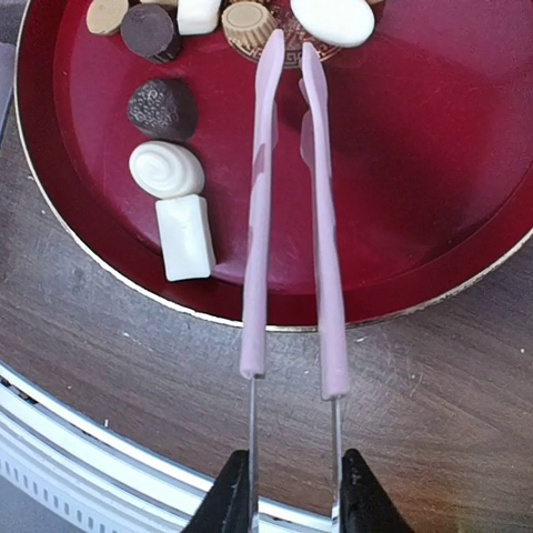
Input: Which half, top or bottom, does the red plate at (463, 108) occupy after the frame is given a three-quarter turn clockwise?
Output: Top.
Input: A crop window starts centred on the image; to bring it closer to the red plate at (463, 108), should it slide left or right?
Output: Right.
